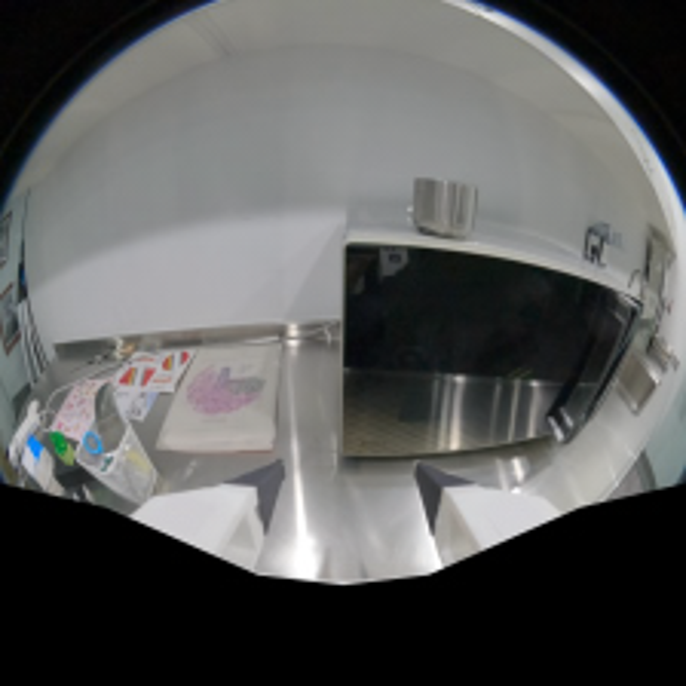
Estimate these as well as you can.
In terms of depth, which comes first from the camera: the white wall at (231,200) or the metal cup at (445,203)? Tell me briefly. The metal cup is closest.
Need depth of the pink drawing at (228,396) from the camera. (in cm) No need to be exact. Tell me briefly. That's 46 centimetres.
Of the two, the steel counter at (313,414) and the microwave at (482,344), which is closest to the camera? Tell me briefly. Should be the microwave.
